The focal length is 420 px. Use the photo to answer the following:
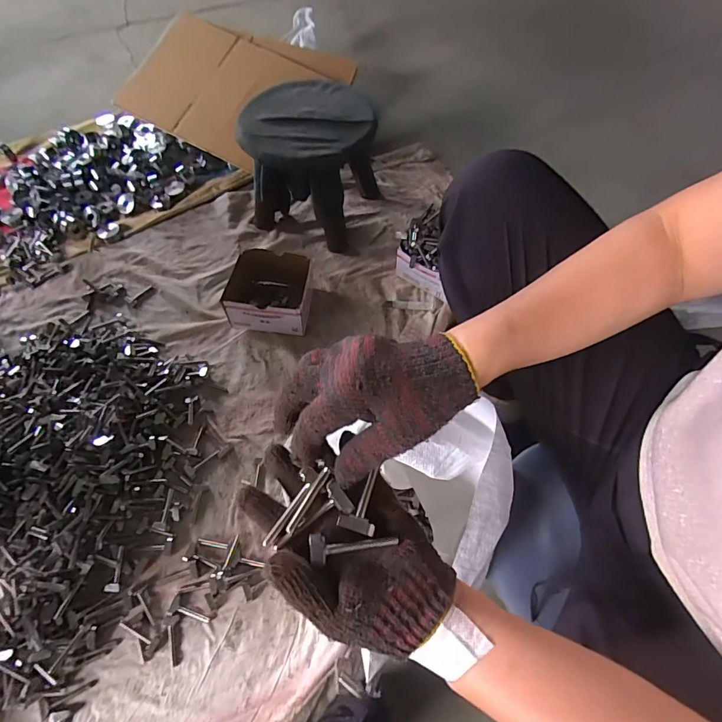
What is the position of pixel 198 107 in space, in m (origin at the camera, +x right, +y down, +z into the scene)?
(-0.504, -0.788, 1.313)

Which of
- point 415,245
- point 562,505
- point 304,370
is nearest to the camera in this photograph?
point 304,370

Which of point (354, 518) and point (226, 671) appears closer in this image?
point (354, 518)

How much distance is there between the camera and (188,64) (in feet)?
3.86

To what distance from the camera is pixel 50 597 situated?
0.59 m

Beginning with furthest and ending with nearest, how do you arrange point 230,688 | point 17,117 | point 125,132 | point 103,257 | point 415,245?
point 17,117 > point 125,132 > point 103,257 > point 415,245 > point 230,688

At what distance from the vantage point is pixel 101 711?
545 millimetres

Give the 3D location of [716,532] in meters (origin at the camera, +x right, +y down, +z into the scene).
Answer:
(0.223, 0.108, 0.265)

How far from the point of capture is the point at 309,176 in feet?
2.70

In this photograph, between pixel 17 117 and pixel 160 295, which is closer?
pixel 160 295

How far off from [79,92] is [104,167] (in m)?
0.54

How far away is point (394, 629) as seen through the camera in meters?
0.27

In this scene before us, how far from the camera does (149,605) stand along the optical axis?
1.968 ft

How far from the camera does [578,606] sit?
36.9cm

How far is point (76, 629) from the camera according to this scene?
57.8 centimetres

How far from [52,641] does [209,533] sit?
229 millimetres

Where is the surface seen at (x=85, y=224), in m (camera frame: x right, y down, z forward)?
(-0.630, -0.313, 0.969)

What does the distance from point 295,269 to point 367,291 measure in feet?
0.50

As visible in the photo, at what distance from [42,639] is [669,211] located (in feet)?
2.78

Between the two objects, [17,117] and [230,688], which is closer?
[230,688]

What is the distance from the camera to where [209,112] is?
131.9cm

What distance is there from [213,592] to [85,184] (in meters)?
0.99

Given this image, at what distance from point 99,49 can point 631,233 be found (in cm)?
180.1
